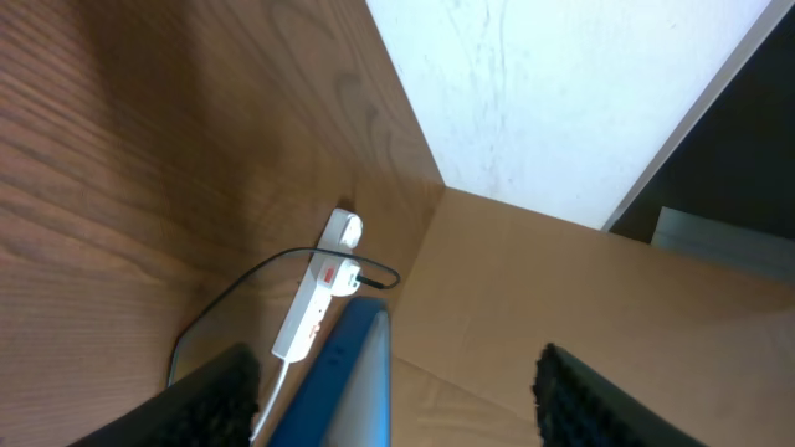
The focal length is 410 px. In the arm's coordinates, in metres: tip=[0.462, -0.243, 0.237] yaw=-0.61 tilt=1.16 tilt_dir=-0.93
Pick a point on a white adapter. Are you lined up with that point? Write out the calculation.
White adapter: at (329, 279)
Where the gripper would land if lowered straight down: left of the picture
Error right in the picture ≈ 0.208 m
Error up in the picture ≈ -0.298 m
Picture right, in the arm's axes = (cos(yaw), sin(yaw)) = (cos(-0.61), sin(-0.61)) = (0.820, -0.573)
Picture up, in the arm's axes = (-sin(yaw), cos(yaw)) = (0.573, 0.820)
Move = error right × picture right + error up × picture up = 0.208 × (0.820, -0.573) + (-0.298) × (0.573, 0.820) = (0.000, -0.364) m
New position = tip + move = (0.462, -0.243) + (0.000, -0.364) = (0.462, -0.607) m
Length of the move = √(0.000² + (-0.364)²) = 0.364 m
Lined up (within 0.02 m)? 0.364 ≥ 0.02, so no
